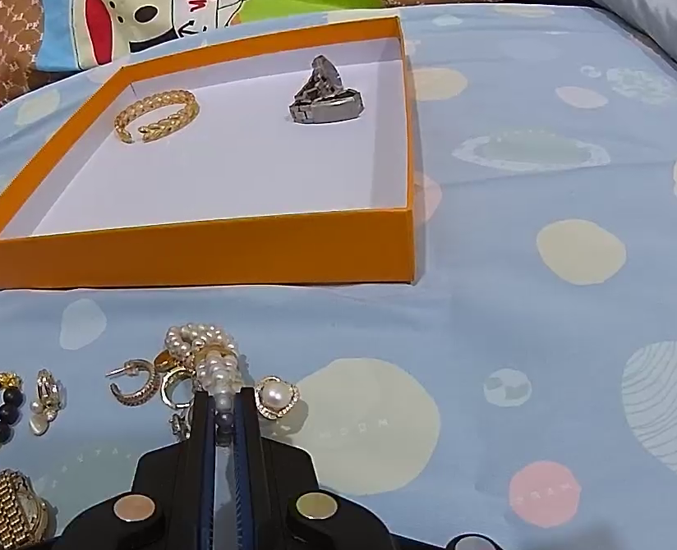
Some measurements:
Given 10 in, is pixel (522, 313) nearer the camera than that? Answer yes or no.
yes
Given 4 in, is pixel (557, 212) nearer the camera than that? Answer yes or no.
no
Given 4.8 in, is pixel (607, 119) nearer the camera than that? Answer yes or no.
no
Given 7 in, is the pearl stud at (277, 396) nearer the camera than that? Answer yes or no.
yes
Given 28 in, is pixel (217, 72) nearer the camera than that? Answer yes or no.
yes
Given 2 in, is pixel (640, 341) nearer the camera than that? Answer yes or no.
no
